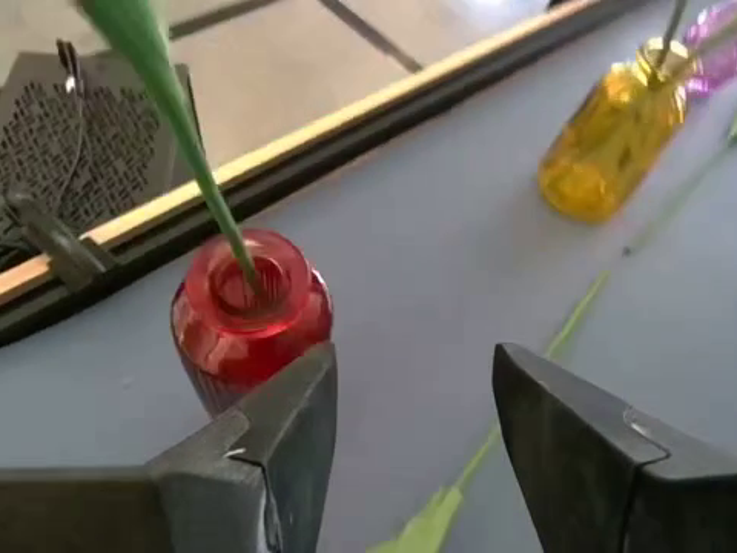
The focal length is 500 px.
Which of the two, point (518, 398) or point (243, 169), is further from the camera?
point (243, 169)

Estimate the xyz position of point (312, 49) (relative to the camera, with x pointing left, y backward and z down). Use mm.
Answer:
(200, -1775, -808)

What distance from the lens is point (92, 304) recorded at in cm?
27.0

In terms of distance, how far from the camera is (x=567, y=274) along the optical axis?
326 mm

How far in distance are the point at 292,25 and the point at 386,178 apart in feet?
5.695

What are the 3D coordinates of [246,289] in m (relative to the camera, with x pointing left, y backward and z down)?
(0.036, -0.145, 0.004)

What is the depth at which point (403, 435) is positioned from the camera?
0.846 feet

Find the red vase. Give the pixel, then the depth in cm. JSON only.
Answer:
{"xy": [251, 314], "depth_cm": 14.1}

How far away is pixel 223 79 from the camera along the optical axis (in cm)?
163.1

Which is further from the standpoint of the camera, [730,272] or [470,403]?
[730,272]

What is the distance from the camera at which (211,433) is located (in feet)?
0.218

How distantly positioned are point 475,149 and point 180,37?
5.522ft

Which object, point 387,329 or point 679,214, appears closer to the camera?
point 387,329

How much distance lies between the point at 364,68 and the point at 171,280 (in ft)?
5.424

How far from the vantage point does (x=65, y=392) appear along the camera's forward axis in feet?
0.808

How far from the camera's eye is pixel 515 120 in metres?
0.400

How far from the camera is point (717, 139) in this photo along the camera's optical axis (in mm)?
423

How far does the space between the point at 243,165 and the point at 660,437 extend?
295mm
